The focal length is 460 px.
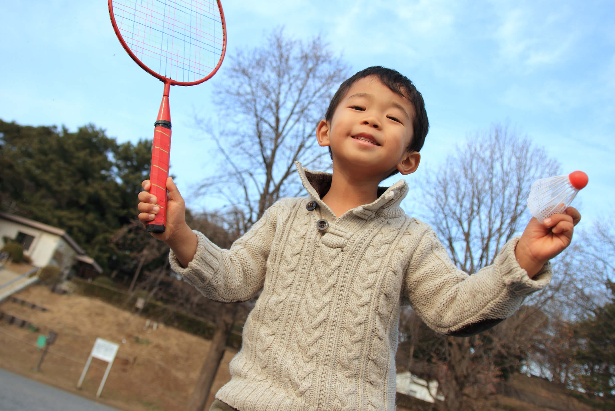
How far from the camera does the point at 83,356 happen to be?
63.2 ft

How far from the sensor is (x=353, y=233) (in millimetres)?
1946

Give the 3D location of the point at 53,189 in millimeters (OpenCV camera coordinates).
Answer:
(-21053, -1346, 37182)

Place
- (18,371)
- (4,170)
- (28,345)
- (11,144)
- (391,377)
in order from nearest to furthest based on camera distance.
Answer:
(391,377)
(18,371)
(28,345)
(4,170)
(11,144)

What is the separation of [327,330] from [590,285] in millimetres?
17242

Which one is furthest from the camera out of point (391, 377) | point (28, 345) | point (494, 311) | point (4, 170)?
point (4, 170)

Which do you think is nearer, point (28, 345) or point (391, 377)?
point (391, 377)

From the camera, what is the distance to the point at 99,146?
41114 millimetres

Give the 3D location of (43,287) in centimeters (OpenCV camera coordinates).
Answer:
(-1593, 497, 2708)

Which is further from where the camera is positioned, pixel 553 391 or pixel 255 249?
pixel 553 391

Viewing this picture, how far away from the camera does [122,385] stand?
17.1m

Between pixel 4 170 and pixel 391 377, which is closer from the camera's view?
pixel 391 377

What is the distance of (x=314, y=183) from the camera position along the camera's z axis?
234cm

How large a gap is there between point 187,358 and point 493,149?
56.5 ft

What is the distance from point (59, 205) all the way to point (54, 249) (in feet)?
23.8

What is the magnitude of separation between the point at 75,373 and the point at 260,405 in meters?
17.9

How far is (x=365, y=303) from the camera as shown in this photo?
1.82m

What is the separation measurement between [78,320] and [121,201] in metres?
16.2

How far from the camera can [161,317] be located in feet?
55.3

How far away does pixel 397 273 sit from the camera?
188cm

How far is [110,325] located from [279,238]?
25490 mm

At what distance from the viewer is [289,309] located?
6.14 feet

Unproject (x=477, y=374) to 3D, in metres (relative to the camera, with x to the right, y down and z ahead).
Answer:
(5.12, 5.11, 14.12)
